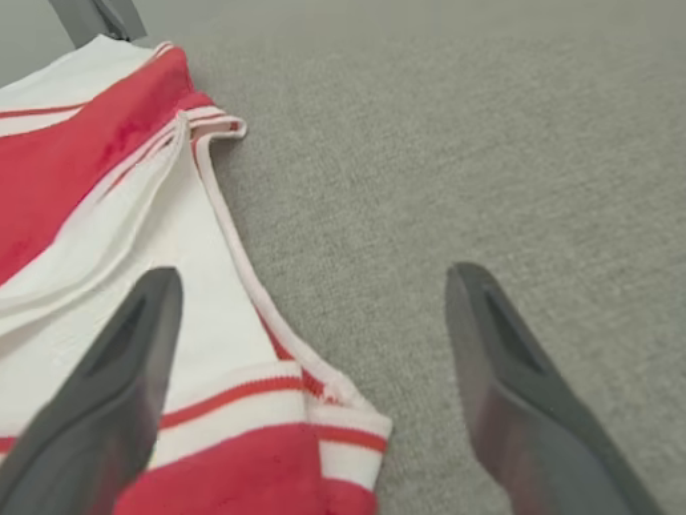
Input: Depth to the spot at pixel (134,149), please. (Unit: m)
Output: Somewhere near 0.229 meters.
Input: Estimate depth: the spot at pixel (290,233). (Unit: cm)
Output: Close to 19.8 centimeters.
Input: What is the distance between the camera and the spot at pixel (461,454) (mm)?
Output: Looks like 141 millimeters.
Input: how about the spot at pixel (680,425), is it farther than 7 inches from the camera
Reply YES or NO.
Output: NO
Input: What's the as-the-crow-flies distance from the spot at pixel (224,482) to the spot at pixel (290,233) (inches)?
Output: The distance is about 3.2 inches.
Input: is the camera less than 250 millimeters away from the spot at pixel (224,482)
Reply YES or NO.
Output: YES
